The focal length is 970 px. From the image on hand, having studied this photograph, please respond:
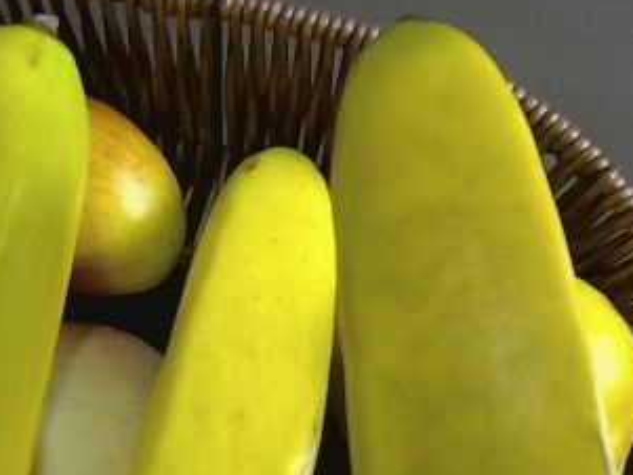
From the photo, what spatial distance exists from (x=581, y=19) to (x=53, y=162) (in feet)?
0.528

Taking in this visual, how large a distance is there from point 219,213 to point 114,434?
5.5cm

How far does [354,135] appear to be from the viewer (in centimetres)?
14.3

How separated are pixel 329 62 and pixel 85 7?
0.210 feet

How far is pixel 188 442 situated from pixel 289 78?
109 millimetres

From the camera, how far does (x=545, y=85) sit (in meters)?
0.287

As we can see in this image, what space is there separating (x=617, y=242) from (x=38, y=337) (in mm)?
139

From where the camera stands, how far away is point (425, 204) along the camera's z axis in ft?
0.420

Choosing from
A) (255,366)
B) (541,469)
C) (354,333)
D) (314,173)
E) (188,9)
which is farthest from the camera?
(188,9)

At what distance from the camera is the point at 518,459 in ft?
0.358

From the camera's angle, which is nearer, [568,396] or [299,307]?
[568,396]

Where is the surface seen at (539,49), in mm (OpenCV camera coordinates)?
(66, -56, 288)

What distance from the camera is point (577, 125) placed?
0.285 metres

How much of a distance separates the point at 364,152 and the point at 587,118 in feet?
0.542

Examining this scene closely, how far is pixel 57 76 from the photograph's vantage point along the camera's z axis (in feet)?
0.727

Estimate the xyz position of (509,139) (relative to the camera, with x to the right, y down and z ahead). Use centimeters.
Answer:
(2.7, -1.4, 13.4)

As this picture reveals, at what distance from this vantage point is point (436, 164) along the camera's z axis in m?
0.131

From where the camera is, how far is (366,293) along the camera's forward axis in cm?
12.8

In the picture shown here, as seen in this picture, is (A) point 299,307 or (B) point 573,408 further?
(A) point 299,307

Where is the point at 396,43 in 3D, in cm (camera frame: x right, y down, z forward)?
(1.2, -2.9, 15.0)

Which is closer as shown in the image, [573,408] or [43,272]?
[573,408]

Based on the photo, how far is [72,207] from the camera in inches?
8.51

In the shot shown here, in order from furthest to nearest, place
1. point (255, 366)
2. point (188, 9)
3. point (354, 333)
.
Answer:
point (188, 9)
point (255, 366)
point (354, 333)
